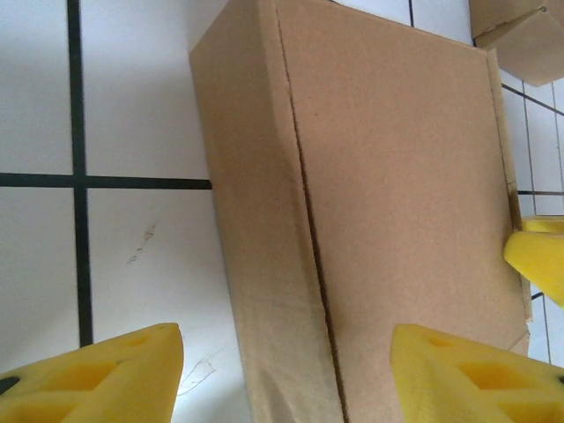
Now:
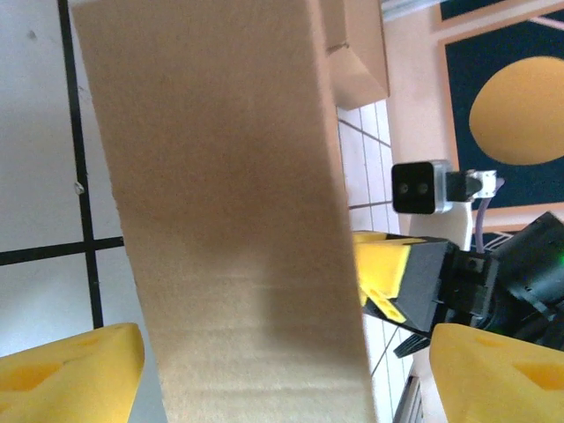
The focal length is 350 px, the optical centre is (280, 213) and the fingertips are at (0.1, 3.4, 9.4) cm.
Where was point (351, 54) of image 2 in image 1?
[548, 18]
